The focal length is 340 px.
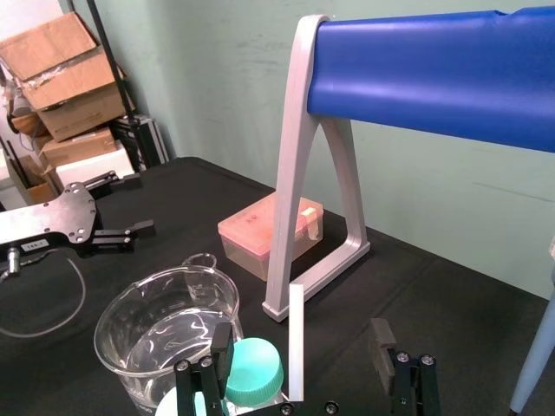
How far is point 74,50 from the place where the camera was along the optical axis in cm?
147.3

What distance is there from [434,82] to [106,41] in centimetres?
102.0

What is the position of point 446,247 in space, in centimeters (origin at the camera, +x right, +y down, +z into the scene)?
(35.7, 7.3, 73.4)

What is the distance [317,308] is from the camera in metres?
0.372

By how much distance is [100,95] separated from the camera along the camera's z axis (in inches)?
62.01

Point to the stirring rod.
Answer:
[296, 355]

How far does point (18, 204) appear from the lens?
106.7cm

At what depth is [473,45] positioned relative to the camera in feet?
0.625

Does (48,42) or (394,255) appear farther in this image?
(48,42)

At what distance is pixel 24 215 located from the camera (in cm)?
33.7

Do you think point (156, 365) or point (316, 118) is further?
point (316, 118)

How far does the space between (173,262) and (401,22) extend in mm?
390

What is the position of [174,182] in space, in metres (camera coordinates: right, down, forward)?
(-0.217, -0.064, 0.698)

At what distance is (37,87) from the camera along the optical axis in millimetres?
1414

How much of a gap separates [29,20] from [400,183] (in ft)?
7.765

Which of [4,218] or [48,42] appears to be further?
[48,42]

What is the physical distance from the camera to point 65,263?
0.497m

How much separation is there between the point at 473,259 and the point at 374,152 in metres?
0.306
